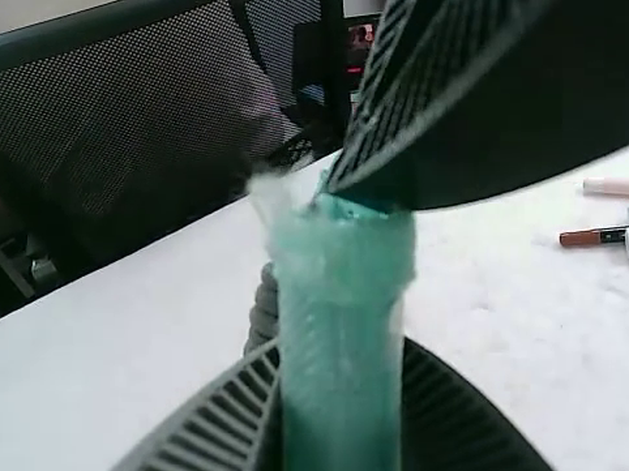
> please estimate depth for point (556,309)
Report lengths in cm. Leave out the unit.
35.6
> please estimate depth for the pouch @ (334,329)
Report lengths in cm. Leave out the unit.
9.8
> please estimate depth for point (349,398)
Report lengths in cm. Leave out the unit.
10.2
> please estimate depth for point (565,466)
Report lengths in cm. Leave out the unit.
27.9
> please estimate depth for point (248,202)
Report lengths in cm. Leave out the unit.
56.4
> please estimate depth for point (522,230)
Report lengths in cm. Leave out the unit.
42.4
